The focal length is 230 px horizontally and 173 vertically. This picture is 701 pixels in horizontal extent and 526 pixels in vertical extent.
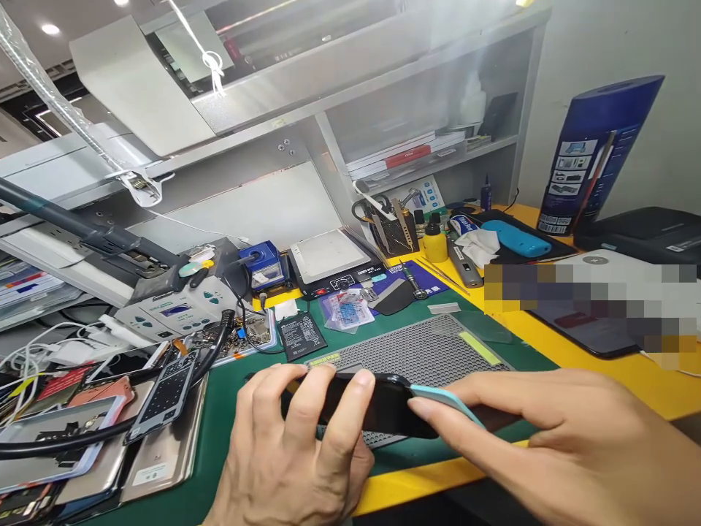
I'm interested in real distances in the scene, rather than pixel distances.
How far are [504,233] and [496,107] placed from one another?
27.1cm

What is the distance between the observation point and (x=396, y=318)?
14.05 inches

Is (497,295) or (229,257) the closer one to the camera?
(497,295)

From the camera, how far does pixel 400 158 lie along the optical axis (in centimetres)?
38.5

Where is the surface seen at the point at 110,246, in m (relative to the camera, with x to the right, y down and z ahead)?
(-0.373, -0.034, 0.316)

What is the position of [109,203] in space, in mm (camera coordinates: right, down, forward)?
(-517, -169, 435)

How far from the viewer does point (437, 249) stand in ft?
1.378

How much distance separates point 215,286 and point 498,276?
0.433 metres

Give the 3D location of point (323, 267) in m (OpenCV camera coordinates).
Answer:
(-0.051, 0.009, 0.428)

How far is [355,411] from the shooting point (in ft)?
0.461

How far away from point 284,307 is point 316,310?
0.076 meters

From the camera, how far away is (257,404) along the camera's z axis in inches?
5.80

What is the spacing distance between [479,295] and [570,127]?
28.8 cm

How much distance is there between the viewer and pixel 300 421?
0.440 feet

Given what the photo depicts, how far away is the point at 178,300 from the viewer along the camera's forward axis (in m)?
0.356

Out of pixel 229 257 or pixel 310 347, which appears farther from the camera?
pixel 229 257

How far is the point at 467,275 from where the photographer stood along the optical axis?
37.5 centimetres

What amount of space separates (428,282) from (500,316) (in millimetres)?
109

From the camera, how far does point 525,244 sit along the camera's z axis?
37.6 cm

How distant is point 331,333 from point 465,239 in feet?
0.987
